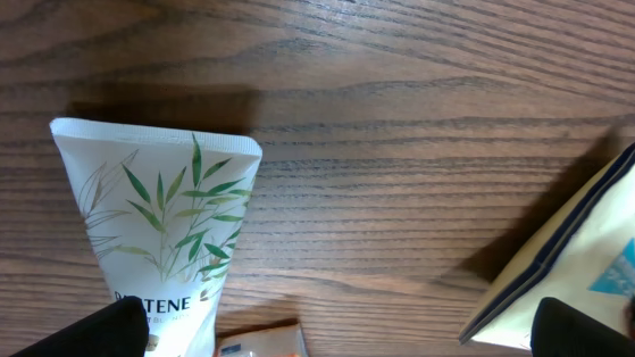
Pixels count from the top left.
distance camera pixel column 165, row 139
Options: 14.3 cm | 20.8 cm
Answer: 14.3 cm
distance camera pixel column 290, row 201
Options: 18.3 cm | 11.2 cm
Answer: 18.3 cm
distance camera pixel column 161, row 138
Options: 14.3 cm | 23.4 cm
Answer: 14.3 cm
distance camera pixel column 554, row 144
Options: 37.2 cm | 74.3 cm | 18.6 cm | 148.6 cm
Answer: 18.6 cm
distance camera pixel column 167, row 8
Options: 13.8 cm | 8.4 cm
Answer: 13.8 cm
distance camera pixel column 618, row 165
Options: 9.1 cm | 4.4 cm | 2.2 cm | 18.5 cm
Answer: 18.5 cm
